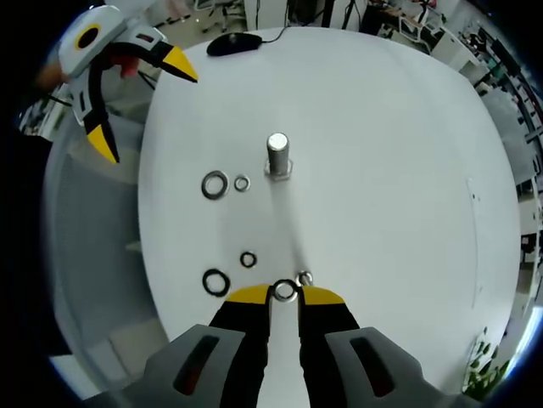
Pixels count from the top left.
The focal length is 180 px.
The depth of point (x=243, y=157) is 8in.
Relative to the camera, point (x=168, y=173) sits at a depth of 8in.
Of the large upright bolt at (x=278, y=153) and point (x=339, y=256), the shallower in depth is the large upright bolt at (x=278, y=153).
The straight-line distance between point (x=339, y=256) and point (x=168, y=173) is 10in.
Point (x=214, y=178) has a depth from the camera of 8in.
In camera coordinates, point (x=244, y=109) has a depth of 9in.
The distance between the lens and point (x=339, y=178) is 8in.
